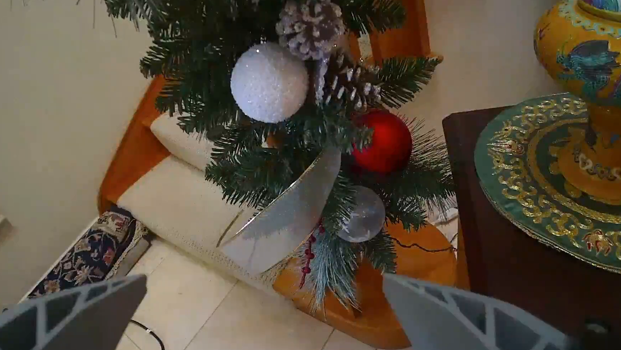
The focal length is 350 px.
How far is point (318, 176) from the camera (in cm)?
35.8
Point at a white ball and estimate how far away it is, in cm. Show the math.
Pixel: (269, 84)
Edges: (236, 61), (301, 106)
Size in the image = √((301 - 236)² + (106 - 61)²) = 79 px
Physical size ≈ 6.6 cm
Distance from the camera = focal length × physical size / size in the image = 350 × 6.6 / 79 = 29.2 cm
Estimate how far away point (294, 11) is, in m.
0.237
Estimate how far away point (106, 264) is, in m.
1.441
